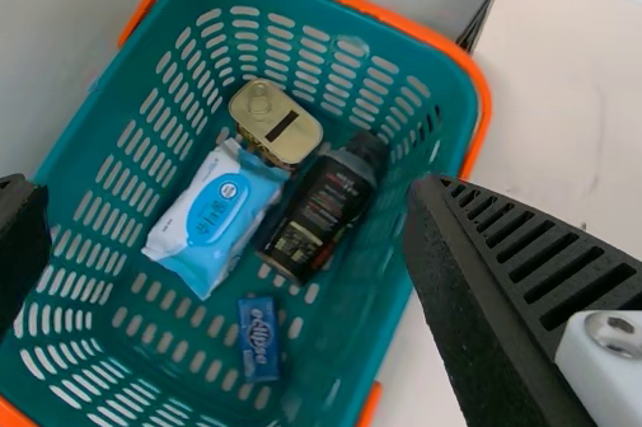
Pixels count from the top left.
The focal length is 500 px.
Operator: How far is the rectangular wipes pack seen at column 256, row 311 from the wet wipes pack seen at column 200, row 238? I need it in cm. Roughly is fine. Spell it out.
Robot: Nine centimetres
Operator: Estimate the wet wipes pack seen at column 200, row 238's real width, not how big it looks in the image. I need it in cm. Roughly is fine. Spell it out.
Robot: Eight centimetres
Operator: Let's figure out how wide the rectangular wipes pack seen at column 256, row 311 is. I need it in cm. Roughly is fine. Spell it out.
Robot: Four centimetres
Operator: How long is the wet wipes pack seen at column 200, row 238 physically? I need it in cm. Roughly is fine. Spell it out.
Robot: Fourteen centimetres
